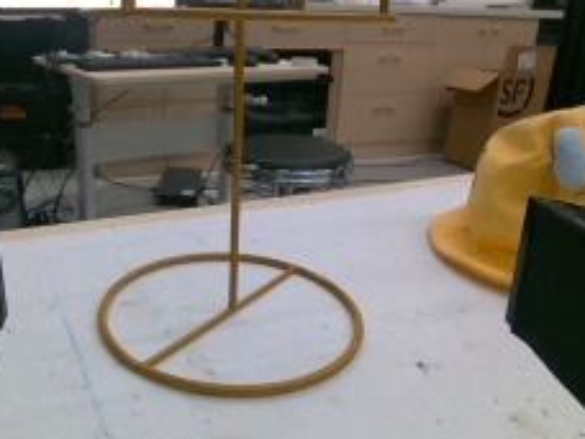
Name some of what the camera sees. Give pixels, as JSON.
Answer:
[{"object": "wire hat stand", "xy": [234, 306]}]

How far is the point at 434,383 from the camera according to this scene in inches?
12.22

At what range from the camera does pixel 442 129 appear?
3.42 meters

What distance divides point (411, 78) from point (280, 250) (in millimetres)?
2958

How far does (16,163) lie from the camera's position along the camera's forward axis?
64.83 inches

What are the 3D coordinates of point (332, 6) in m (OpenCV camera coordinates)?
(0.200, -1.110, 2.914)

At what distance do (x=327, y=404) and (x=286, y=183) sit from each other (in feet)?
3.37

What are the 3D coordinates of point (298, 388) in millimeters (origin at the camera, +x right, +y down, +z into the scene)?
(2, 86, 291)

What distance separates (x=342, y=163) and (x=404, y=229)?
2.849 feet

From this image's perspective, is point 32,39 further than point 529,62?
No

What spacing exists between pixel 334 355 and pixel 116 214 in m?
2.03

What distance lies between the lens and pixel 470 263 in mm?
436

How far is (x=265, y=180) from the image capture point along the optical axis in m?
1.29

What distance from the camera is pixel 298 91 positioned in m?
3.03

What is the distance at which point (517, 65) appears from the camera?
300.0cm

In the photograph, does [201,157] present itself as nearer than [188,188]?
No

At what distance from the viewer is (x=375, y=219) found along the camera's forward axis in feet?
1.74

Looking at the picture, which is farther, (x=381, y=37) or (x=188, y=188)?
(x=381, y=37)
